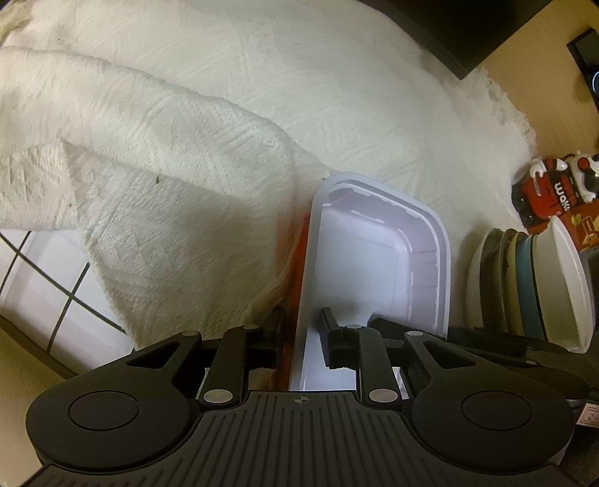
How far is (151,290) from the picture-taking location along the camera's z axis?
0.438 ft

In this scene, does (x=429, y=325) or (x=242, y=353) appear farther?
(x=429, y=325)

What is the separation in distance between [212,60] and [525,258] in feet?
1.06

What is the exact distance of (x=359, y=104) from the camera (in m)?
0.22

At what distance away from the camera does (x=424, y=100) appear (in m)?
0.27

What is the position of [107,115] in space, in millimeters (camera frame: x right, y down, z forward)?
(-127, -85, 136)

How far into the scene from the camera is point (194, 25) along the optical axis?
17.0cm

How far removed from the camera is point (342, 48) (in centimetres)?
22.3

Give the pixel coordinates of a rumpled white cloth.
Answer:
[262, 112]

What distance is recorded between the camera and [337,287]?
0.596ft

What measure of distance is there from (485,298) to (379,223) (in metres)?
0.14

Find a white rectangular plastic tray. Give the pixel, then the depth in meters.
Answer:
[374, 262], 0.195 meters

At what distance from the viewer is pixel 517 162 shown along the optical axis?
419mm

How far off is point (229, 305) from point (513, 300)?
0.24 m

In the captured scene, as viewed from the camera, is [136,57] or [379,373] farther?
[136,57]

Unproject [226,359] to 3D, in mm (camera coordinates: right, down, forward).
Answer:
(-22, 34, 76)

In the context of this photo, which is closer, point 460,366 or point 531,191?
point 460,366

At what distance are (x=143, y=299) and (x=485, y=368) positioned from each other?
6.04 inches

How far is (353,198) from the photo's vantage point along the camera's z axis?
177 mm
